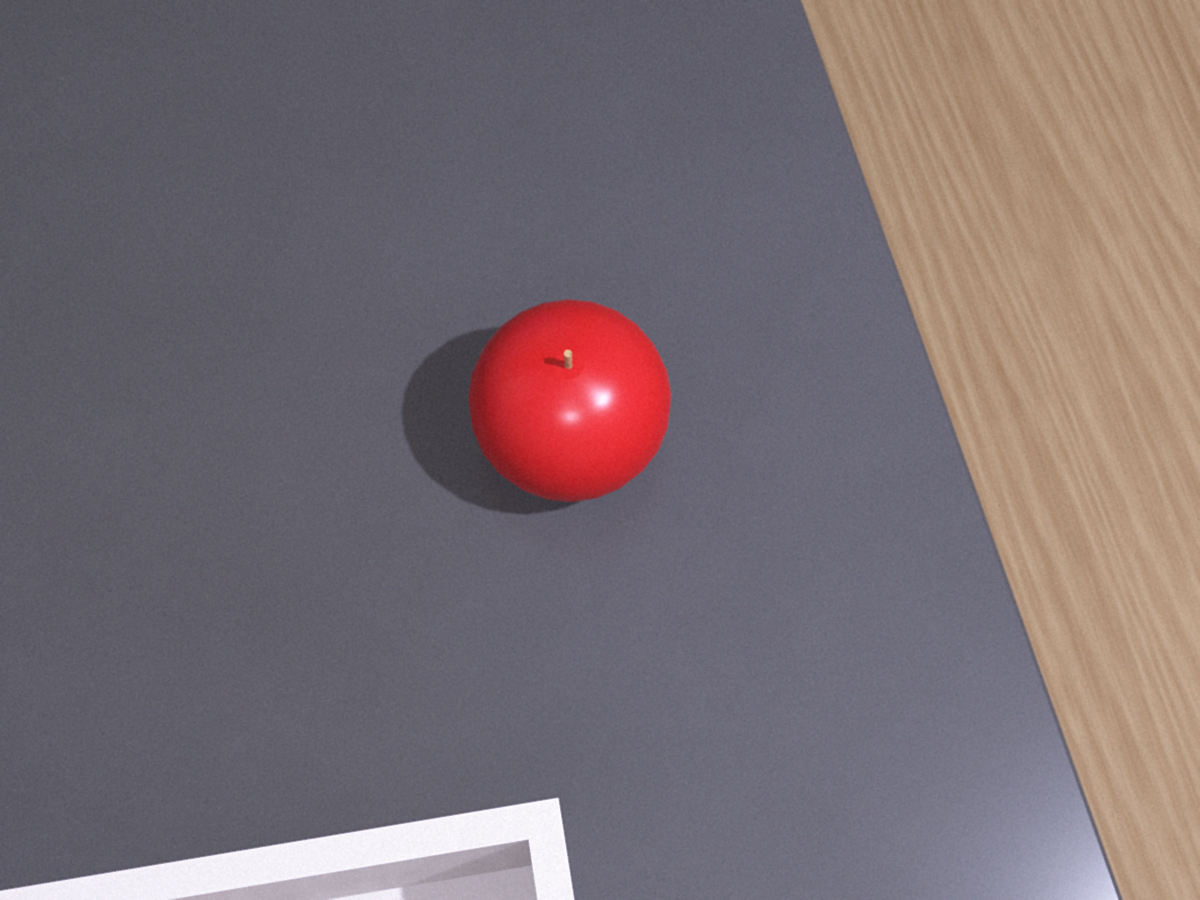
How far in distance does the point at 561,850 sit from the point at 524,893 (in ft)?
0.241

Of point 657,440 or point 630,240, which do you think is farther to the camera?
point 630,240

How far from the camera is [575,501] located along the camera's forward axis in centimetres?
58.0

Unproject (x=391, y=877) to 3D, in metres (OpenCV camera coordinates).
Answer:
(-0.064, 0.132, 0.522)

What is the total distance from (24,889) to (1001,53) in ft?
3.979

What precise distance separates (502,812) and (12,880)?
0.182 m

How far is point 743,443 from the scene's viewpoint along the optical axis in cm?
60.9

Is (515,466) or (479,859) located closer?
(479,859)

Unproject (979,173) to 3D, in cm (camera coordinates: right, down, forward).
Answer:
(32.2, -23.5, 143.6)

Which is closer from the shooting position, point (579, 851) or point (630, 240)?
point (579, 851)

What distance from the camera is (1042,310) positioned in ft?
4.571

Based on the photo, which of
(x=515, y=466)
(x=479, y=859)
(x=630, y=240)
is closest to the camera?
(x=479, y=859)

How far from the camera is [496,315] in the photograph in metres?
0.625

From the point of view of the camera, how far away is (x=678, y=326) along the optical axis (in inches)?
24.56

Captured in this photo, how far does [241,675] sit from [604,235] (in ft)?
0.686

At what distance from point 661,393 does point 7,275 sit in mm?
254

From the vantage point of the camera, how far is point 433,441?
1.997ft

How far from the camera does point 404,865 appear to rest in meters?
0.499

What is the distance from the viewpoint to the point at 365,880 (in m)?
0.518

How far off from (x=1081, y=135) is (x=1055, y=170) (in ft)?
0.139

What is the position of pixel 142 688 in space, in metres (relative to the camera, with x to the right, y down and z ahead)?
(-0.157, 0.082, 0.579)

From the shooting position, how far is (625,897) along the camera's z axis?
556 millimetres

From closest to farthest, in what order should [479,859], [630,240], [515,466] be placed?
[479,859] < [515,466] < [630,240]
